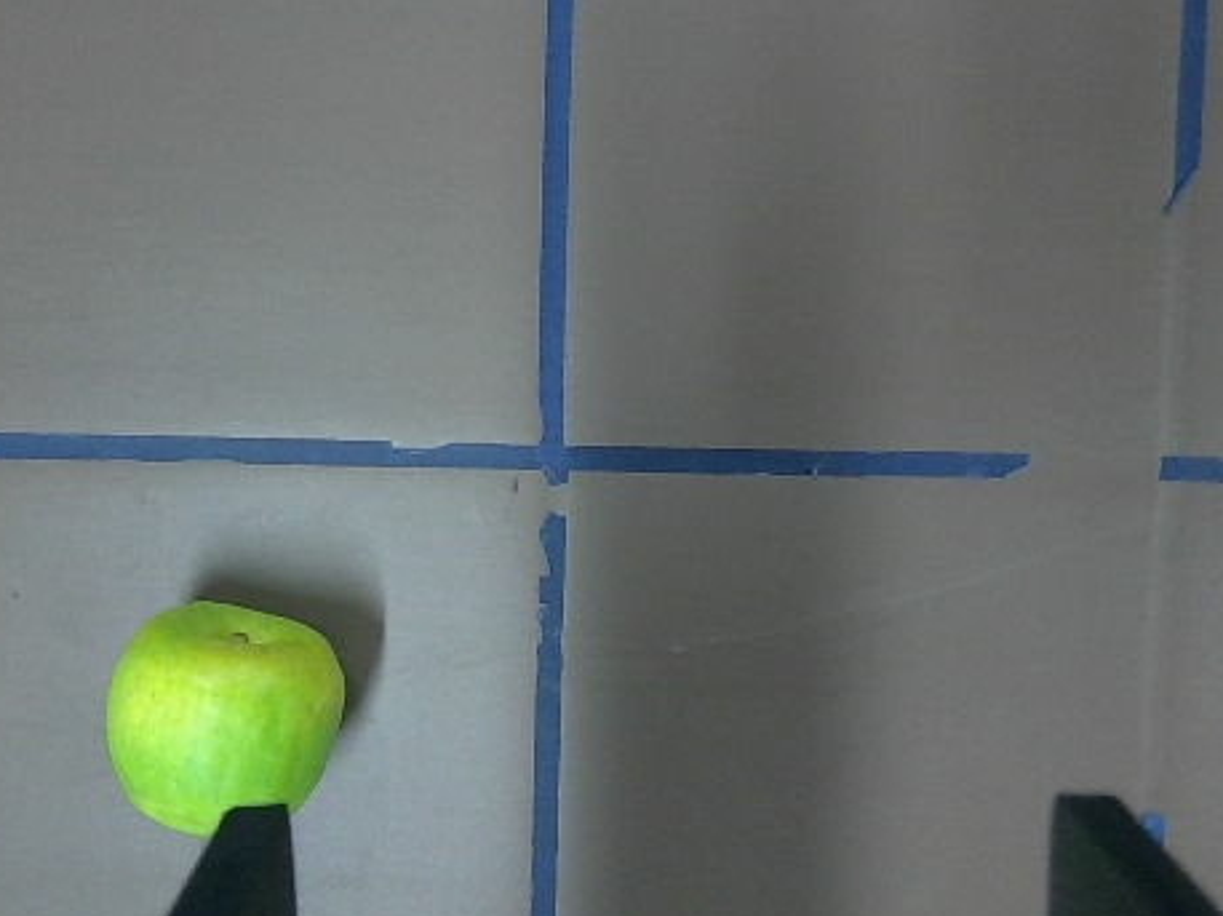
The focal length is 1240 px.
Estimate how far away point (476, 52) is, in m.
0.475
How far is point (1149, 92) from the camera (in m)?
0.476
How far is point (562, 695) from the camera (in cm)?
48.6
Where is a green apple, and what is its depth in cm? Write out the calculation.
Location: (225, 695)
Edges: (192, 834), (248, 611)
Size in pixels = √((248 − 192)² + (834 − 611)²) = 230 px
True size ≈ 7.8 cm
Distance = focal length × true size / size in pixels = 1240 × 7.8 / 230 = 42.1 cm
